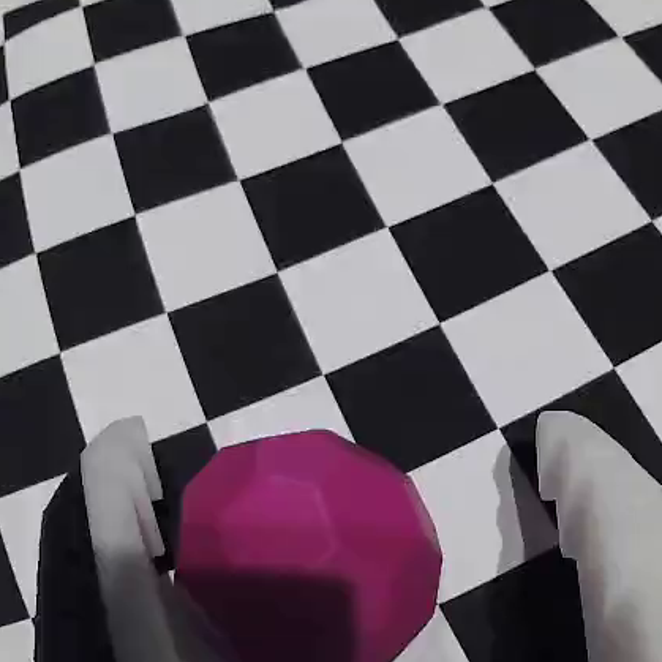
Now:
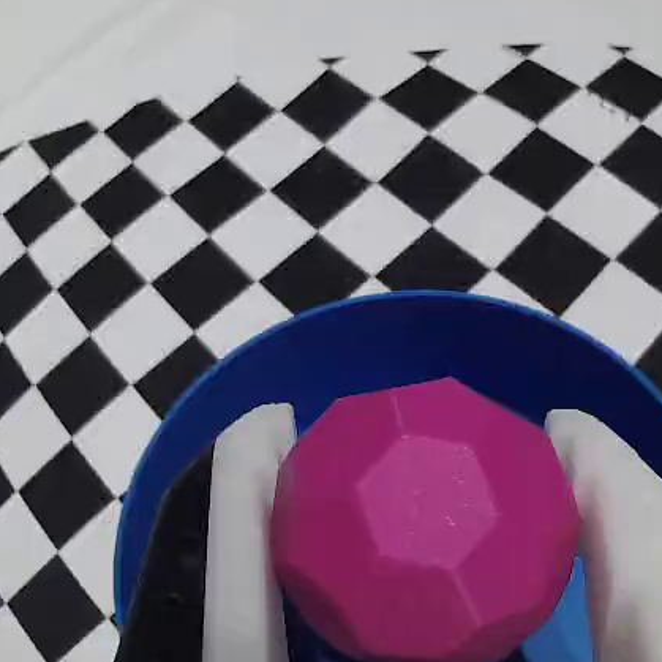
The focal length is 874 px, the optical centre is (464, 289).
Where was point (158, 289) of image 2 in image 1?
out of view
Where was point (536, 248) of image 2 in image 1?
out of view
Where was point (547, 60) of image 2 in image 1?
out of view
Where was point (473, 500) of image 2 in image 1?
moved
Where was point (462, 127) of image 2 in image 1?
out of view
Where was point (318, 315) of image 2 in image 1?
out of view
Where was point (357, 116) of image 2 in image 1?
out of view
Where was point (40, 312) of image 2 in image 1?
out of view
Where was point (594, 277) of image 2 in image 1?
out of view
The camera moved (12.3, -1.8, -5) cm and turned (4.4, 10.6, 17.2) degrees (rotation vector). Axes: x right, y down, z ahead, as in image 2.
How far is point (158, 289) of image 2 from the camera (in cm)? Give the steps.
Same point in image 1: out of view, so can't triangulate
Depth ≈ 20.4 cm
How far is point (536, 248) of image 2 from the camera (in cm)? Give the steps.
Same point in image 1: out of view, so can't triangulate
Depth ≈ 20.8 cm
